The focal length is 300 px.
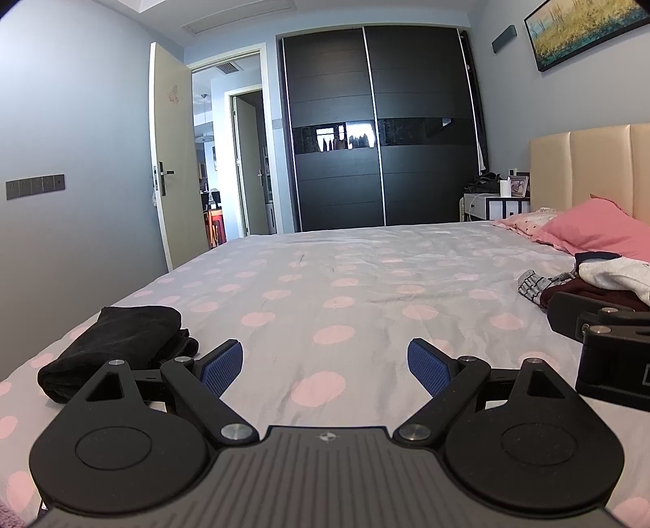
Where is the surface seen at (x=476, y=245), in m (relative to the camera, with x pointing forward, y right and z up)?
(1.037, 0.556, 0.102)

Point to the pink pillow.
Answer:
(597, 234)

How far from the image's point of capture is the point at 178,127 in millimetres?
2060

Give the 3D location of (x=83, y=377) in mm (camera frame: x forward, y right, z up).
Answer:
(296, -333, -144)

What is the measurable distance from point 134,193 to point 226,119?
6.844ft

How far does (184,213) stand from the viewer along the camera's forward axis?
2199 mm

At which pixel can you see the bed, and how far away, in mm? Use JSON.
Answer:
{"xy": [366, 293], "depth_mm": 686}

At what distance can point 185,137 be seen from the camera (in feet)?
7.181

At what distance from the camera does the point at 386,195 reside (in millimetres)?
2413

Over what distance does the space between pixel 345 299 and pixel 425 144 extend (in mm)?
2092

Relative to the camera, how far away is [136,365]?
319 millimetres

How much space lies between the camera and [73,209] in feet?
3.840

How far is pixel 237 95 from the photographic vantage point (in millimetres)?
3313

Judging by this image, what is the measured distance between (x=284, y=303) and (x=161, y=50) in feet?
7.617

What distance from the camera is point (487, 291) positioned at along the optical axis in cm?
61.7

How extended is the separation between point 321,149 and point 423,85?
1052mm

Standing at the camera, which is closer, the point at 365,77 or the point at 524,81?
the point at 524,81

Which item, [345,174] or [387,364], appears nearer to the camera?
[387,364]

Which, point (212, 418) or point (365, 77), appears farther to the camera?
point (365, 77)
